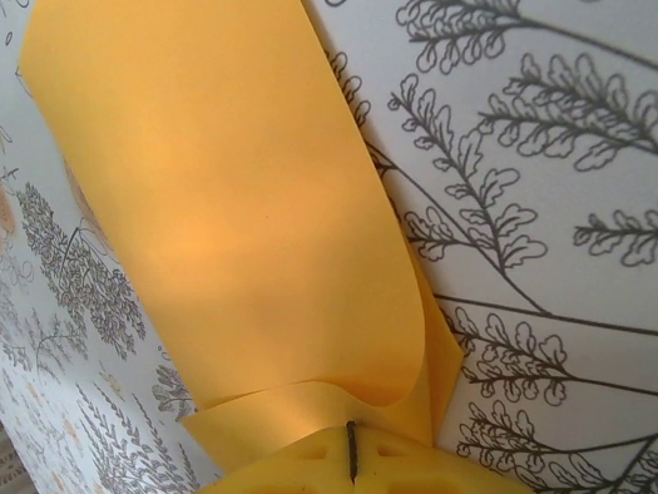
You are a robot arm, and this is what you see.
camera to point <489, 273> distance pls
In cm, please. Maybe 6.1cm.
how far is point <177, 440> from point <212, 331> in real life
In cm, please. 7.3cm
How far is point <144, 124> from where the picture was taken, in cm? The camera is 10.0cm from point <144, 124>.
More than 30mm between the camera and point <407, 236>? yes
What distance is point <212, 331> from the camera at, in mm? It's about 113mm away.
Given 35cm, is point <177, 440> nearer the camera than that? yes
